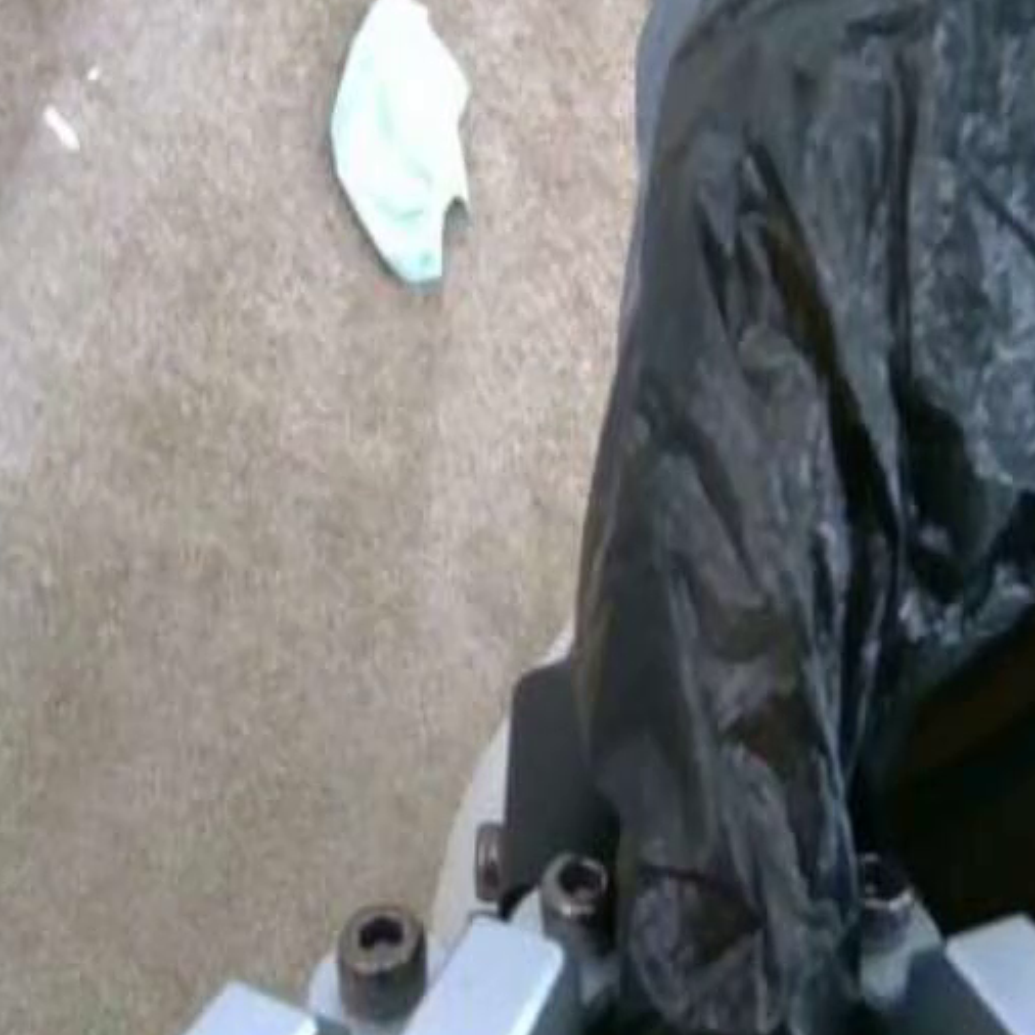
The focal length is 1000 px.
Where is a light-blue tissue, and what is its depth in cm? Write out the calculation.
Pixel: (406, 133)
Edges: (328, 136), (461, 136)
Size in pixels = 461 − 328 = 133 px
Actual size ≈ 7.2 cm
Depth = focal length × actual size / size in pixels = 1000 × 7.2 / 133 = 54.1 cm
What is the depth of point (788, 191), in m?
0.098
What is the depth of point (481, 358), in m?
0.528
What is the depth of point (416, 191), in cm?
50.9
